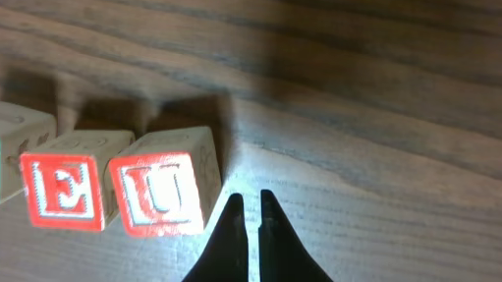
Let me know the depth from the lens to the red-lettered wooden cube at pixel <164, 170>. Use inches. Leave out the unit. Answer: 4.2
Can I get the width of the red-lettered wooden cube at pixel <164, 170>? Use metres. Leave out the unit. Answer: 0.039
